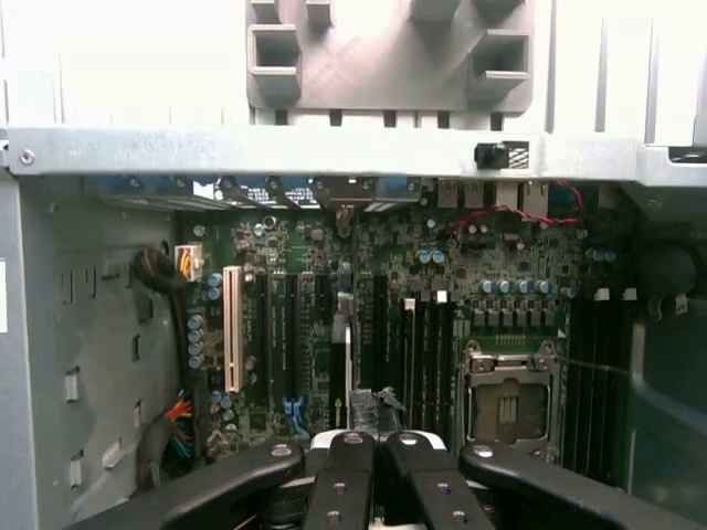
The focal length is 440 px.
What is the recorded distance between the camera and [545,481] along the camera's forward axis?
0.291 feet

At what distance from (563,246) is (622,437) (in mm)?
151

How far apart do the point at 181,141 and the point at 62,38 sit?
0.781ft

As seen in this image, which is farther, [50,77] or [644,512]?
[50,77]

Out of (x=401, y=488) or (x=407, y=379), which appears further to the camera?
(x=407, y=379)

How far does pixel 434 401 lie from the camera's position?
0.313 m

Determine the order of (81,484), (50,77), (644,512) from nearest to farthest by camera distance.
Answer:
(644,512)
(81,484)
(50,77)

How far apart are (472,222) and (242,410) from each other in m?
0.211

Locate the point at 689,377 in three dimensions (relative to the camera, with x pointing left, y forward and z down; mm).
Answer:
(-212, 270, 67)

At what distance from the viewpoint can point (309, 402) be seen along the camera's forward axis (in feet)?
1.026

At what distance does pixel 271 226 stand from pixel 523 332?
19.6 cm

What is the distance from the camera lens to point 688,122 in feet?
1.070

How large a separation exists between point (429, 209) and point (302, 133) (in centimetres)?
16.7

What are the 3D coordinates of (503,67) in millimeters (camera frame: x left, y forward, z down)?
(-102, 292, -137)

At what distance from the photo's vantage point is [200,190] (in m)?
0.199

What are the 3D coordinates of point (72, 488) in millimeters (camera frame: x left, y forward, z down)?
(122, 187, 95)

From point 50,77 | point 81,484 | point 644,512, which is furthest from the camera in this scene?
point 50,77

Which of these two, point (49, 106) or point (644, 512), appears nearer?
point (644, 512)

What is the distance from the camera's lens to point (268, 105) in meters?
0.309

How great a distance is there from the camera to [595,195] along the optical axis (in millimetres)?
291

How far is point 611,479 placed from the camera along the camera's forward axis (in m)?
0.322

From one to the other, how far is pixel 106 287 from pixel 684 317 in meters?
0.339

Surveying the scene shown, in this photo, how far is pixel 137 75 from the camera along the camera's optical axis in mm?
306
